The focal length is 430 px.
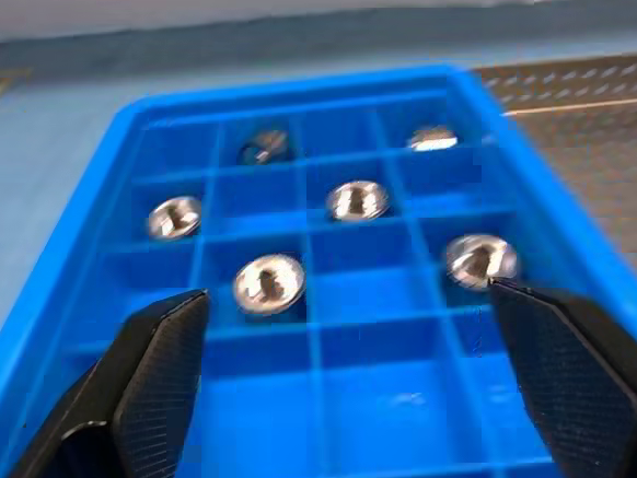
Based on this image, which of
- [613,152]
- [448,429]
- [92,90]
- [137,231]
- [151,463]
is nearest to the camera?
[151,463]

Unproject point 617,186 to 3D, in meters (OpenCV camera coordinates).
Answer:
(0.191, -0.034, 0.278)

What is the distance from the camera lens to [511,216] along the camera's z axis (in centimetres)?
21.1

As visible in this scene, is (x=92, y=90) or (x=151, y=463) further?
(x=92, y=90)

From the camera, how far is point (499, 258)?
20.3cm

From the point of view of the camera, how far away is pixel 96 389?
6.3cm

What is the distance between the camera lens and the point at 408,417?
17.6 cm

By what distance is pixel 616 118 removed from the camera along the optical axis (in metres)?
0.335

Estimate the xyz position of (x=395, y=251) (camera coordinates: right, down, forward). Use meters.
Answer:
(0.039, 0.006, 0.220)

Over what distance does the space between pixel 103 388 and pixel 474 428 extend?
0.127 metres

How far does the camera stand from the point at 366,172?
249 millimetres

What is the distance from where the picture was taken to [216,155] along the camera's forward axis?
273 mm

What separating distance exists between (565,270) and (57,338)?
0.204 m

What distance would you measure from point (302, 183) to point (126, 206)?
0.098m

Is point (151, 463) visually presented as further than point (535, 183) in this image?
No

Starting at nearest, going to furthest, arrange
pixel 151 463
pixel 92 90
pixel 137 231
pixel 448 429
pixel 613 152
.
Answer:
pixel 151 463
pixel 448 429
pixel 137 231
pixel 613 152
pixel 92 90

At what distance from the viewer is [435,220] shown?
0.210m

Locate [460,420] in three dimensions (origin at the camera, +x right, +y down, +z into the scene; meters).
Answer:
(0.053, 0.068, 0.161)

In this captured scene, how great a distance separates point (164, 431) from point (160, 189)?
0.654ft

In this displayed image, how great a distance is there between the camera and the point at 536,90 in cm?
33.7

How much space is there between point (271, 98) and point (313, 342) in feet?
0.568

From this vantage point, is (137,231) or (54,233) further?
(137,231)

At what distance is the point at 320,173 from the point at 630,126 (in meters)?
0.250
